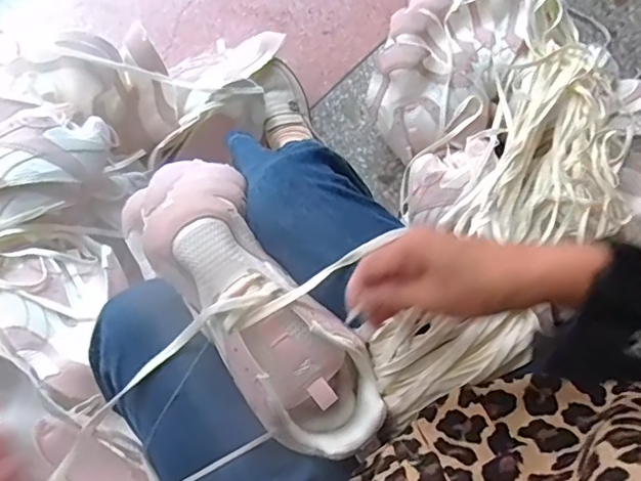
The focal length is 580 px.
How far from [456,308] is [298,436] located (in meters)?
0.19

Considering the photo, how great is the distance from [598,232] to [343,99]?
0.49 meters

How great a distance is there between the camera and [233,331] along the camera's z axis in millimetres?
440

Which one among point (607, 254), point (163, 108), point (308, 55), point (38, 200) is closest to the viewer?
point (607, 254)

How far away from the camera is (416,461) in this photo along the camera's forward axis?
390mm

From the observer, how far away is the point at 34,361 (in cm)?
65.4

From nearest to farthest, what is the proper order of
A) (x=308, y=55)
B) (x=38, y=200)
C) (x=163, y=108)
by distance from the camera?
(x=38, y=200) < (x=163, y=108) < (x=308, y=55)

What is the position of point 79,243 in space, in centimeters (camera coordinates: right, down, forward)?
(-32.3, 0.3, 77.4)

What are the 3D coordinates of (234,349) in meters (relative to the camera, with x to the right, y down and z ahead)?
(-0.065, 0.083, 0.441)

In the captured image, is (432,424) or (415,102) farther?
(415,102)

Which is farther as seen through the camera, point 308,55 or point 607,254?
point 308,55

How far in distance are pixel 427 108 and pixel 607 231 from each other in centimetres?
32.2

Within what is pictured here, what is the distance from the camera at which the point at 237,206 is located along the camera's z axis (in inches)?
20.47

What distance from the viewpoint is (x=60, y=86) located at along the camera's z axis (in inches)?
31.36

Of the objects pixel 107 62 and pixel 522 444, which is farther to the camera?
pixel 107 62

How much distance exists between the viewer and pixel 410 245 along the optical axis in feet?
1.17

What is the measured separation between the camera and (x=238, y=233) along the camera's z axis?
491 mm

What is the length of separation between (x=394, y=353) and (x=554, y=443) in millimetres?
127

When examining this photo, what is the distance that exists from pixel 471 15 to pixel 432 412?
742mm

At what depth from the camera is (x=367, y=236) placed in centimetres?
49.1

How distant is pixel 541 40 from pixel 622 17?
37.8cm

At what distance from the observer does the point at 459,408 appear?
423 mm

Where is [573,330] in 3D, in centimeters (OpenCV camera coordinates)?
(15.0, 5.3, 34.2)
